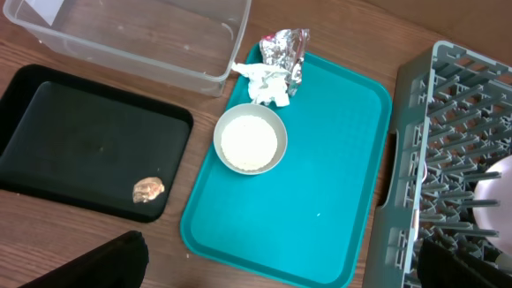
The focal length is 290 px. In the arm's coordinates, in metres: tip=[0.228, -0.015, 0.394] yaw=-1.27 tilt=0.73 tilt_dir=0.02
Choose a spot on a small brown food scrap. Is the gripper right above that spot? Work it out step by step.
Small brown food scrap: pixel (147, 188)
Where the gripper would land: (224, 221)
Error right in the image ≈ -0.122 m
Error up in the image ≈ 0.049 m
Image right, in the arm's axes = (cos(yaw), sin(yaw)) = (cos(-1.27), sin(-1.27)) = (0.296, -0.955)
Image up, in the arm's axes = (-sin(yaw), cos(yaw)) = (0.955, 0.296)
Move = error right × image right + error up × image up = -0.122 × (0.296, -0.955) + 0.049 × (0.955, 0.296) = (0.011, 0.131) m
New position = tip + move = (0.228, -0.015) + (0.011, 0.131) = (0.239, 0.116) m
Length of the move = √(0.011² + 0.131²) = 0.131 m
Lined up (within 0.02 m)? 0.131 ≥ 0.02, so no
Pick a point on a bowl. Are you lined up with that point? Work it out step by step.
Bowl: pixel (256, 109)
Where the gripper would land: (224, 221)
Error right in the image ≈ 0.042 m
Error up in the image ≈ 0.187 m
Image right, in the arm's axes = (cos(yaw), sin(yaw)) = (cos(-1.27), sin(-1.27)) = (0.296, -0.955)
Image up, in the arm's axes = (-sin(yaw), cos(yaw)) = (0.955, 0.296)
Move = error right × image right + error up × image up = 0.042 × (0.296, -0.955) + 0.187 × (0.955, 0.296) = (0.191, 0.015) m
New position = tip + move = (0.228, -0.015) + (0.191, 0.015) = (0.419, 0.000) m
Length of the move = √(0.191² + 0.015²) = 0.192 m
Lined up (within 0.02 m)? 0.192 ≥ 0.02, so no
